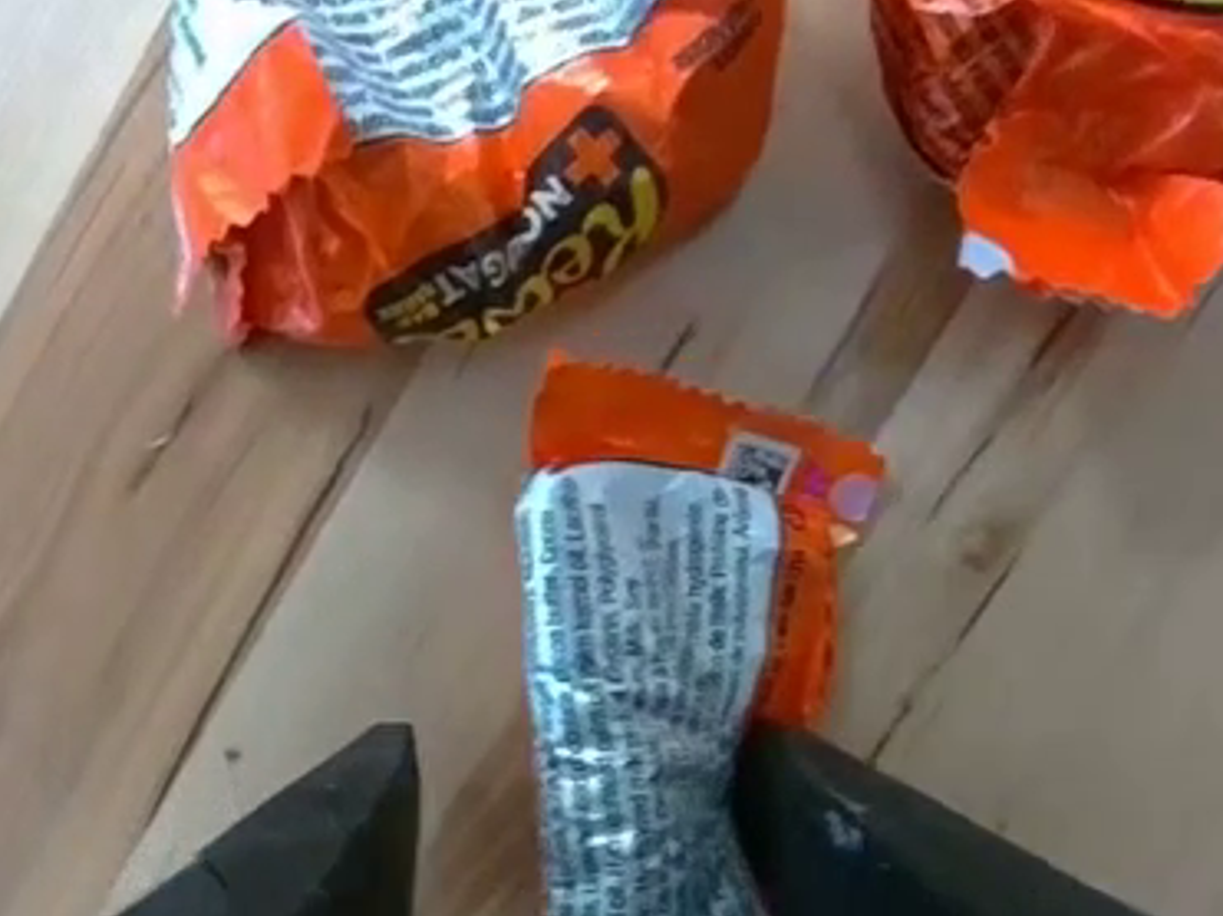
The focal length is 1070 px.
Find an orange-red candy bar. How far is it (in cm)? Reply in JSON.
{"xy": [446, 146], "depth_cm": 9.1}
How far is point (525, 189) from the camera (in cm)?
9.1
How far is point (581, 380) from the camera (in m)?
0.096
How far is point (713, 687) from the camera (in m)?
0.091
